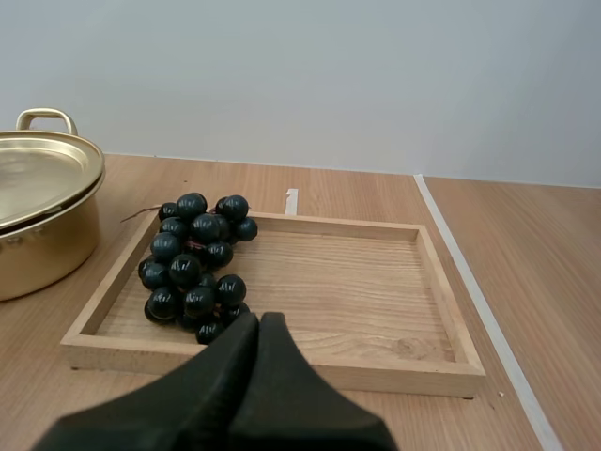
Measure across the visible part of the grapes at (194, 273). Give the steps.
True size ≈ 9.9 cm
Opposite edges: (189, 331), (203, 196)
Size in the image = √((203 - 189)² + (331 - 196)²) = 136 px
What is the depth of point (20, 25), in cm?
39.2
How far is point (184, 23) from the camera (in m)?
0.39
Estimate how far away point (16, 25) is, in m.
0.39
